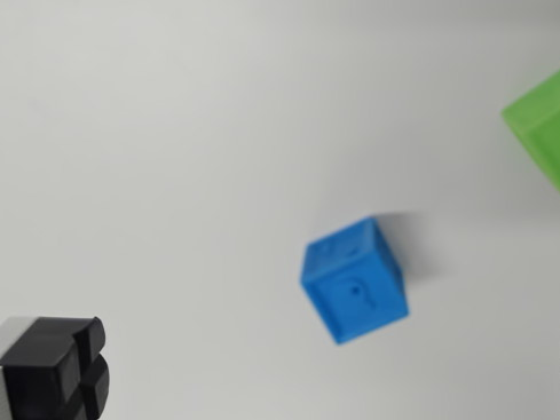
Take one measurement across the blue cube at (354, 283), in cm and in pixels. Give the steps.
Physical size ≈ 7.2 cm
Edges: (332, 234), (375, 328)
Size in pixels = √((375 − 332)² + (328 − 234)²) = 103 px
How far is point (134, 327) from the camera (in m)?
0.440
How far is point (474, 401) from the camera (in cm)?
45.3
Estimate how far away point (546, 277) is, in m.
0.415
